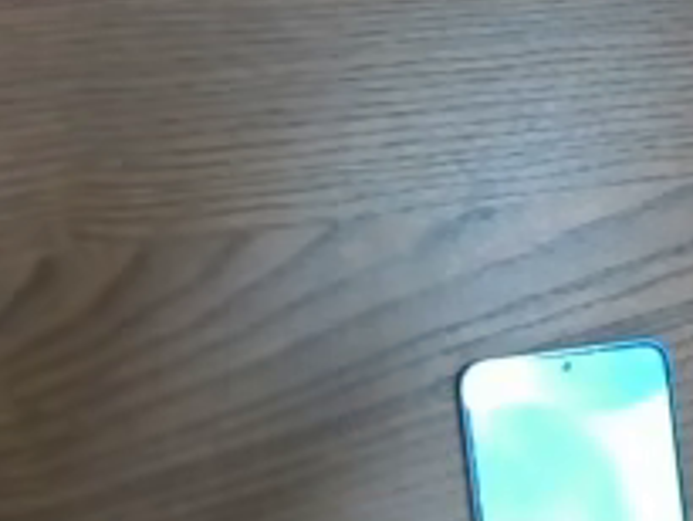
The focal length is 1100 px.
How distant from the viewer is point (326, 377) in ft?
1.27

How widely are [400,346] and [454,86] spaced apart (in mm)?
94

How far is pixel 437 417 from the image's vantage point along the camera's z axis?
1.269 ft

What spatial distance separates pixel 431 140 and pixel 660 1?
0.10m

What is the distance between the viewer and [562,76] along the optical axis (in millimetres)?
394

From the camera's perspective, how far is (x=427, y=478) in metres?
0.39

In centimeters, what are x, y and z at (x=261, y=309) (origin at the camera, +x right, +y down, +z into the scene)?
(-2.7, 1.7, 38.8)

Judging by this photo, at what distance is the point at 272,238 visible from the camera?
0.39 meters

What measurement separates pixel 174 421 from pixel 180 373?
0.02m

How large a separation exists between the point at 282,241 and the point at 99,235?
5.9 cm

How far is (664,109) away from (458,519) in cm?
16.6

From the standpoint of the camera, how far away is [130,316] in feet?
1.27

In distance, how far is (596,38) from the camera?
39.5 cm

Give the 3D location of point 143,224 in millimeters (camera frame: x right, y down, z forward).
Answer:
(-65, -12, 389)

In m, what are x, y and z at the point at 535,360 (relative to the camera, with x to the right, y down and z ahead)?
(0.067, 0.035, 0.381)

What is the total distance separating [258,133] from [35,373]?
108 mm

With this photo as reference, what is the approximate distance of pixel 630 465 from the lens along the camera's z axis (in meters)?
0.38

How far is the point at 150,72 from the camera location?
39.1 centimetres
